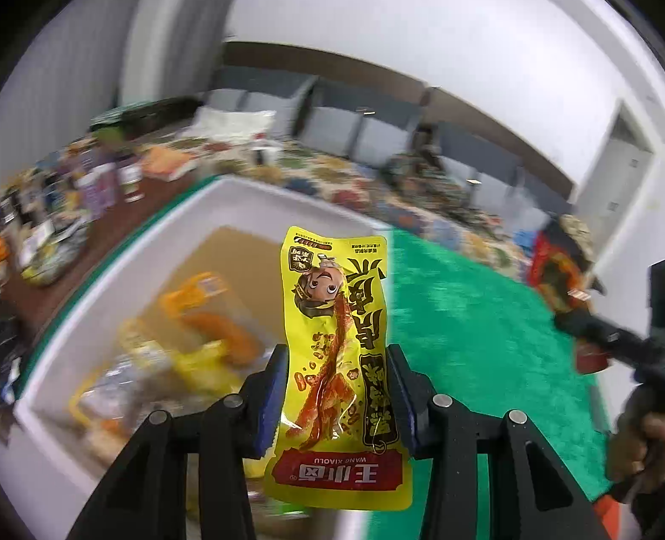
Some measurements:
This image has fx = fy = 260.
the surface at (154, 262) / the white box at (232, 192) distance: 197 mm
straight-line distance the yellow snack packet at (340, 332) to the yellow snack pack at (337, 353): 10 mm
which farther the yellow snack pack at (337, 353) vs the surface at (126, 334): The surface at (126, 334)
less depth (the yellow snack packet at (340, 332) vs the surface at (154, 262)): The yellow snack packet at (340, 332)
the surface at (397, 209) distance from the surface at (259, 388): 969 mm
closest between the surface at (482, 299) and the white box at (232, 192): The white box at (232, 192)
the surface at (467, 254) depth: 890 mm
